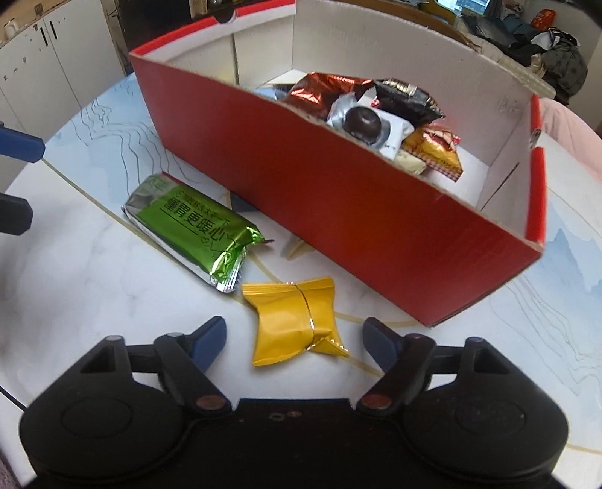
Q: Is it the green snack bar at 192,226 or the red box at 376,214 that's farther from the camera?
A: green snack bar
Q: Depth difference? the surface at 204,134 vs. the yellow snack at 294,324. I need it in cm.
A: 2.8
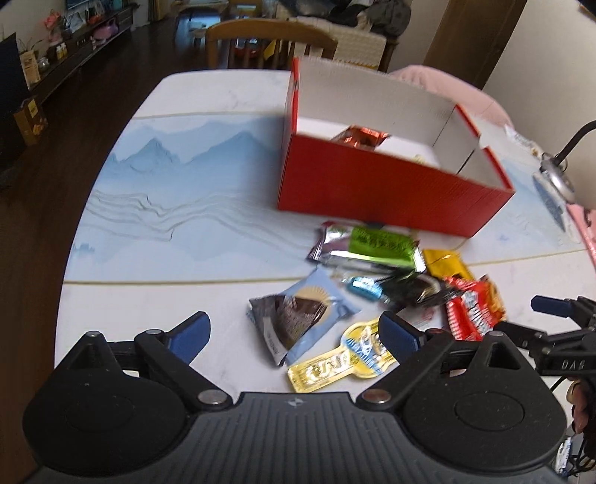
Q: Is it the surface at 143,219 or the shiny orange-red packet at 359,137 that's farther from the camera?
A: shiny orange-red packet at 359,137
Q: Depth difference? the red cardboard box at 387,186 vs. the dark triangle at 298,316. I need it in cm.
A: 5.1
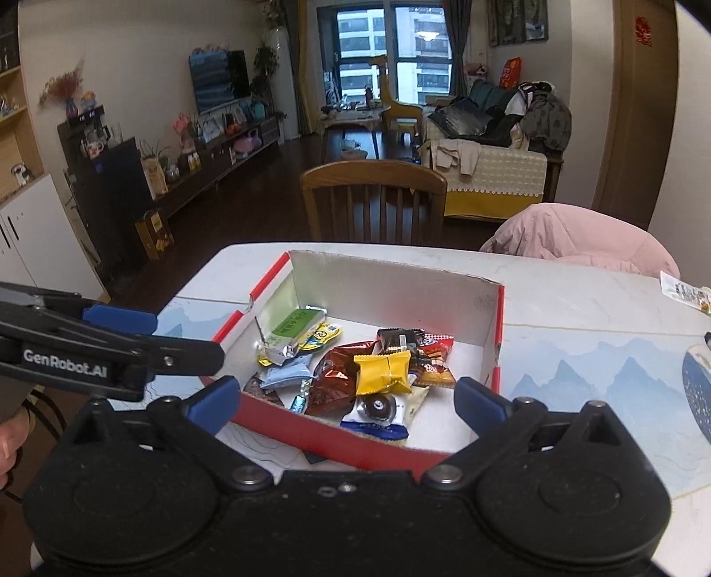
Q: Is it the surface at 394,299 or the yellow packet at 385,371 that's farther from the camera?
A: surface at 394,299
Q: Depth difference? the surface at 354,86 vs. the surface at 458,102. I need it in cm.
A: 180.8
